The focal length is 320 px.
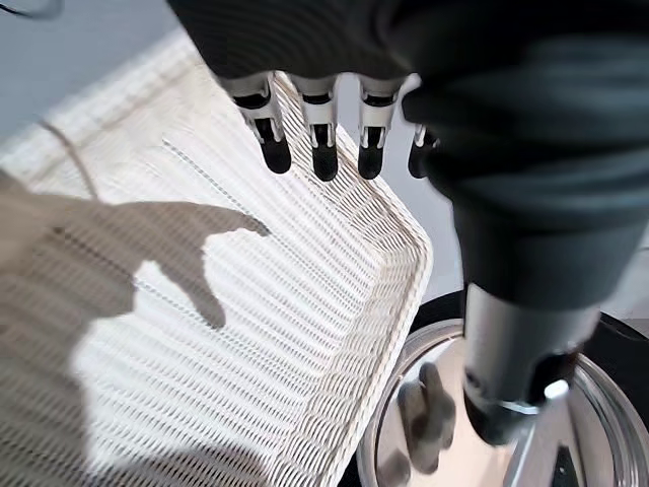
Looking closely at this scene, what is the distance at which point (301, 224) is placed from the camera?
12.87 inches

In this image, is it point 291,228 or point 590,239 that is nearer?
point 590,239

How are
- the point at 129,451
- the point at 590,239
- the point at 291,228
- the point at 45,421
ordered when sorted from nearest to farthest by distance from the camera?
1. the point at 590,239
2. the point at 45,421
3. the point at 129,451
4. the point at 291,228

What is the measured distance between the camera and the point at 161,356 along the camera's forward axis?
249 millimetres

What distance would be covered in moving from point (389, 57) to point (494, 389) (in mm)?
82

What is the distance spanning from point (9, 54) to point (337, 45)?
0.308m

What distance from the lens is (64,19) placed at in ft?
0.816

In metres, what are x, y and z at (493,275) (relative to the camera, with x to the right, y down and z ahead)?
(0.033, 0.003, 0.065)

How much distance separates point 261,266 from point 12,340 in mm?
174

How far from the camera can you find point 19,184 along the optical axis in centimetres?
18.4

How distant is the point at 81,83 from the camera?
251 mm

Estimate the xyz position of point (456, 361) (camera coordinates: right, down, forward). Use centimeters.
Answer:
(16.0, 12.8, 40.7)

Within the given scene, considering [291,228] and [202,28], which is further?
[291,228]

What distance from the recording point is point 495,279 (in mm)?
65

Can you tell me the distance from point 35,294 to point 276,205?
0.624 ft

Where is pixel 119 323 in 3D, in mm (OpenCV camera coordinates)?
(-156, 45, 234)

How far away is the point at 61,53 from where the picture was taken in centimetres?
24.6

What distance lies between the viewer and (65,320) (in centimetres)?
21.6

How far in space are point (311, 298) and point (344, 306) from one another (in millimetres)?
42

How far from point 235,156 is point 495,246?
10.90 inches

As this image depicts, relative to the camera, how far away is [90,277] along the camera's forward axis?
0.226 meters

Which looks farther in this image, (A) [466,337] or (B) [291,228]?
(B) [291,228]

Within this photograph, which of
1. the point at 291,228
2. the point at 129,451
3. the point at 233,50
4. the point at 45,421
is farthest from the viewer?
the point at 291,228
